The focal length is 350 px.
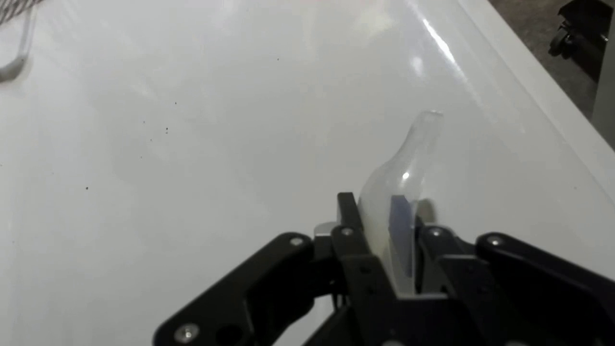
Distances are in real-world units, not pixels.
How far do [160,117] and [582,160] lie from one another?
11.30 inches

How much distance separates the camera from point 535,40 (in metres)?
1.130

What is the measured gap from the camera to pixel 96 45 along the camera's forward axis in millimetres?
349

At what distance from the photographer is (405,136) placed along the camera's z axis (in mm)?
209

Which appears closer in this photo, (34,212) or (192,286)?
(192,286)

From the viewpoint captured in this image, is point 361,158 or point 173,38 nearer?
point 361,158

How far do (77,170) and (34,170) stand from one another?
0.058 metres

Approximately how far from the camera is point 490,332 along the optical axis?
73 mm

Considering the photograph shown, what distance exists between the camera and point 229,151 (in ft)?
0.837

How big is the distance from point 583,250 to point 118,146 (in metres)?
0.327

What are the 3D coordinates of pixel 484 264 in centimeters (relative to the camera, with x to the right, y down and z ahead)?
(5.1, 2.6, 10.2)

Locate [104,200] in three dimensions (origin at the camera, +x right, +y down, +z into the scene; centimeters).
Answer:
(-17.0, 2.0, 29.1)

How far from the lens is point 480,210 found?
0.184 meters

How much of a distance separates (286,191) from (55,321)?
216mm

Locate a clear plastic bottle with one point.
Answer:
[401,176]

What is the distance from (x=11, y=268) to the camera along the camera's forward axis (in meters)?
0.308

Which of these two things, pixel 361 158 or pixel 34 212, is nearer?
pixel 361 158

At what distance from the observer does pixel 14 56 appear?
39.7 cm
